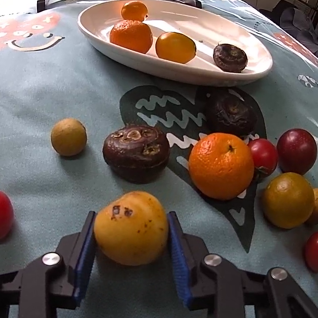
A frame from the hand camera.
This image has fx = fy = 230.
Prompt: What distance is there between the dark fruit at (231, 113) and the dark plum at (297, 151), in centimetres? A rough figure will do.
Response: 6

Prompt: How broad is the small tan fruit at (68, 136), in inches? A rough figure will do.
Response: 1

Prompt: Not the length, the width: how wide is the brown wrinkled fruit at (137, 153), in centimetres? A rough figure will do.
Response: 4

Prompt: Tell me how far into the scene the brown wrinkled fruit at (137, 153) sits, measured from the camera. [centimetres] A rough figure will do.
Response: 13

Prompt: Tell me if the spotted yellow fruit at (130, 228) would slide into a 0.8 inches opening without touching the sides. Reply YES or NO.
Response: NO.

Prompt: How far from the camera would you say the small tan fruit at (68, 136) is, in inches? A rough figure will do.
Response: 6

